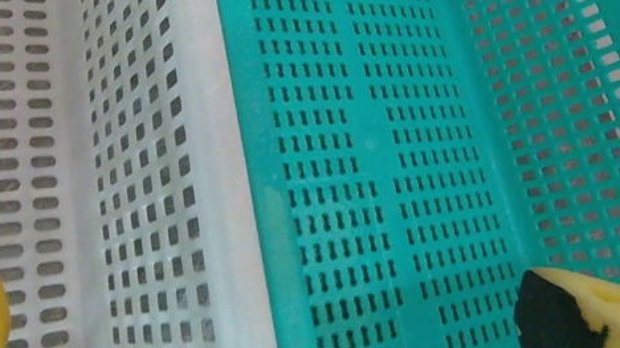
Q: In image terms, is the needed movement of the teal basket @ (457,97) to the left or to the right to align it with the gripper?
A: left
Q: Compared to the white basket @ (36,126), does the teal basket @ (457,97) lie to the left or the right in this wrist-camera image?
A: right
